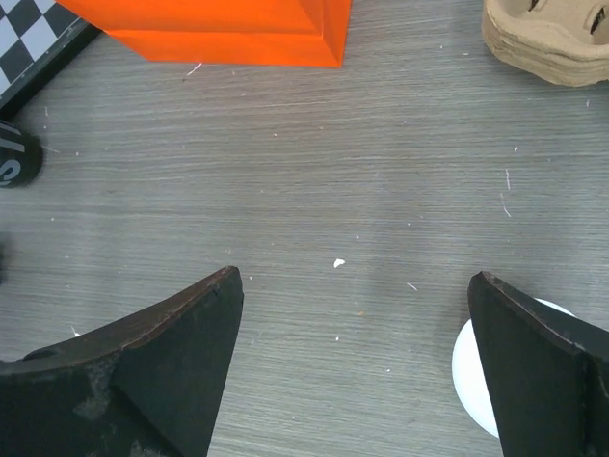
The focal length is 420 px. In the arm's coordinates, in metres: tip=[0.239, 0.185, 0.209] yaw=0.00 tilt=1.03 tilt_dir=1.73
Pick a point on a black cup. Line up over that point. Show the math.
Black cup: at (0, 150)
Going straight down, the gripper lands at: (421, 284)
Gap right in the image ≈ -0.392 m
Gap up in the image ≈ 0.129 m
Image right, in the arm's axes = (cos(yaw), sin(yaw)) = (cos(0.00), sin(0.00)) = (1.000, 0.000)
Image up, in the arm's axes = (-sin(yaw), cos(yaw)) = (0.000, 1.000)
Move = gap right · image right + gap up · image up = -0.392 · (1.000, 0.000) + 0.129 · (0.000, 1.000) = (-0.392, 0.129) m
Target = tip + move = (0.239, 0.185) + (-0.392, 0.129) = (-0.153, 0.314) m
Distance to move = √((-0.392)² + 0.129²) = 0.413 m
Already lined up (within 0.02 m)? 0.413 ≥ 0.02, so no
